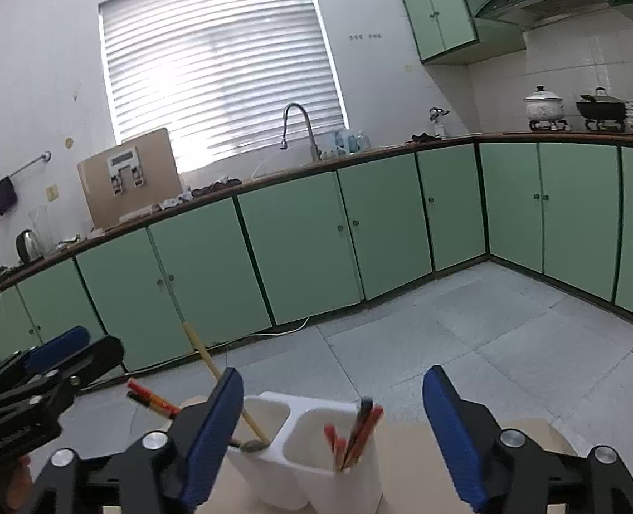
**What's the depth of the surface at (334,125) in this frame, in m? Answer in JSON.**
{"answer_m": 2.1}

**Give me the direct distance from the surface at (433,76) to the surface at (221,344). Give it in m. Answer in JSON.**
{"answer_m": 2.3}

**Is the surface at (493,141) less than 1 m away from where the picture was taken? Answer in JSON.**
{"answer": false}

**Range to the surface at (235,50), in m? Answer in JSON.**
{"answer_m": 1.8}

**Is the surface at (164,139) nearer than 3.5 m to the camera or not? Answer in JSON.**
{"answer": true}

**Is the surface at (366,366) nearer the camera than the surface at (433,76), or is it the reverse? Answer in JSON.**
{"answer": "surface at (366,366)"}

